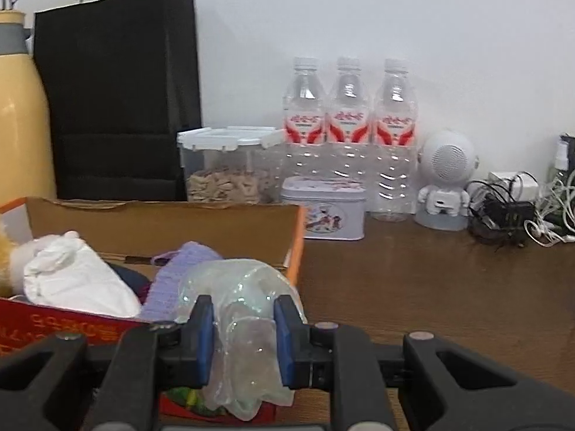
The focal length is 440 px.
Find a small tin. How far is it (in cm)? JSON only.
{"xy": [325, 214], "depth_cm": 52.9}
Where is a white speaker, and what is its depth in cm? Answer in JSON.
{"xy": [445, 177], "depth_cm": 55.2}
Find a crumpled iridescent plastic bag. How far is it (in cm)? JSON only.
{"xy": [237, 307], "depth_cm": 13.5}
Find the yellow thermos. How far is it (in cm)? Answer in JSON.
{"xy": [3, 114], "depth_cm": 49.4}
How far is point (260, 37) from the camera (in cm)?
62.5
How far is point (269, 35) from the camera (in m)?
0.620
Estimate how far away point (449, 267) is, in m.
0.442
